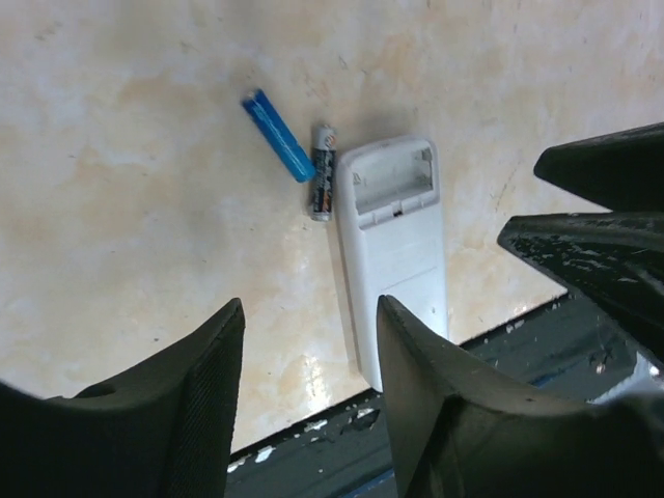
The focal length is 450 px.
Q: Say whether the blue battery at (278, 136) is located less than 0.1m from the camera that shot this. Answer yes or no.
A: No.
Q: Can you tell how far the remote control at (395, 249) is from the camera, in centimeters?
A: Looks like 22.1cm.
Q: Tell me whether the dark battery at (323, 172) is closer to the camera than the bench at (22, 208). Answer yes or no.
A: No.
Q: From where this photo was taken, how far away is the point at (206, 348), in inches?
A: Roughly 3.8in.
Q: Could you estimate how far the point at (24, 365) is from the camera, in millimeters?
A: 168mm.
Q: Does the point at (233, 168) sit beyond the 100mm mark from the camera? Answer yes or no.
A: Yes.
